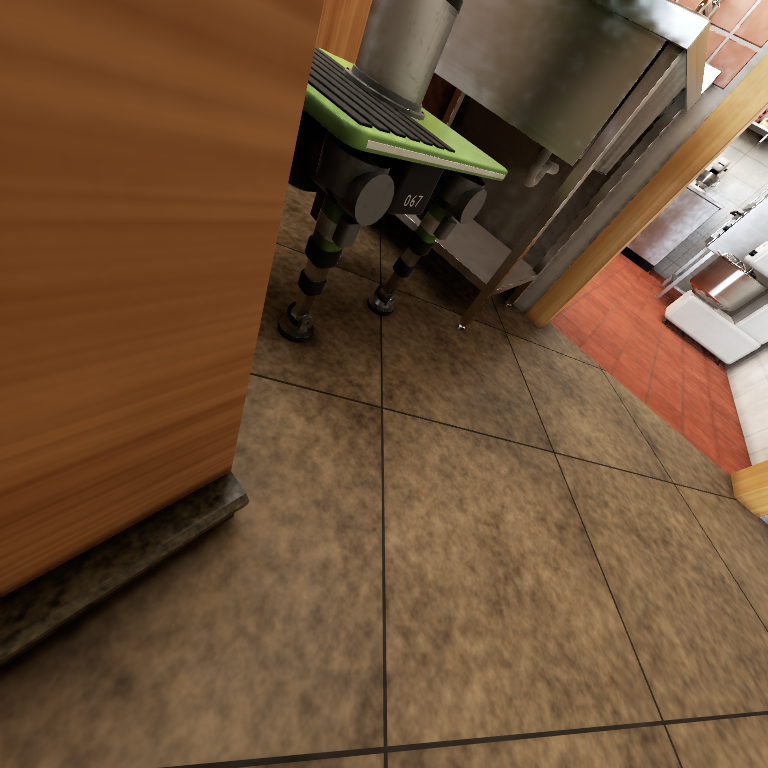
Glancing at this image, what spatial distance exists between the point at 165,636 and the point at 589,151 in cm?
132.9

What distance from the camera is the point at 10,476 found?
0.218 metres

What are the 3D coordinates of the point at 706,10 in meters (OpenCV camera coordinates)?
(0.913, -1.058, 0.921)

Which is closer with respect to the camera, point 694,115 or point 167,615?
point 167,615

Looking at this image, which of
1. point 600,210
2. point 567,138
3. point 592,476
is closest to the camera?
point 567,138

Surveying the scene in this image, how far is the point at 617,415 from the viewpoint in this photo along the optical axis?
1.382 metres

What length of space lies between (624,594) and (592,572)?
0.094 metres

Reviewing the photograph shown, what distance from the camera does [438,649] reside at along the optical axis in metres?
0.558

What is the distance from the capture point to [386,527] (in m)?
0.655

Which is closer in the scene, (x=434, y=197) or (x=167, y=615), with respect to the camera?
(x=167, y=615)

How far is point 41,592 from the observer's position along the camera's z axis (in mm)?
327

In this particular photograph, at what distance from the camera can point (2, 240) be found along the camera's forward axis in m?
0.131

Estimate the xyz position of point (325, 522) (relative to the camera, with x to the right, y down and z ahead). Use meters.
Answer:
(-0.110, 0.261, 0.612)

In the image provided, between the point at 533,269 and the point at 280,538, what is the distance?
4.898 ft

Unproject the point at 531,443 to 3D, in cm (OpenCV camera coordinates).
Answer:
(46.2, 18.7, 101.9)

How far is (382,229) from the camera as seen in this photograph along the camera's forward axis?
1.582 metres

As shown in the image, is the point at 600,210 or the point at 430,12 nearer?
the point at 430,12

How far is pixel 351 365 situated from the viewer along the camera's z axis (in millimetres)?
904

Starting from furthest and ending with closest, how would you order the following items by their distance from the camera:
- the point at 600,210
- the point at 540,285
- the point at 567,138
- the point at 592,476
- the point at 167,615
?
the point at 540,285
the point at 600,210
the point at 592,476
the point at 567,138
the point at 167,615

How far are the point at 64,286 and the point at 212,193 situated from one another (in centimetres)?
8.5

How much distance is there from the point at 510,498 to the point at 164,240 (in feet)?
2.900

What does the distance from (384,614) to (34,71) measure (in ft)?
2.238

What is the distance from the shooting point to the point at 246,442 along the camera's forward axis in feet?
2.117
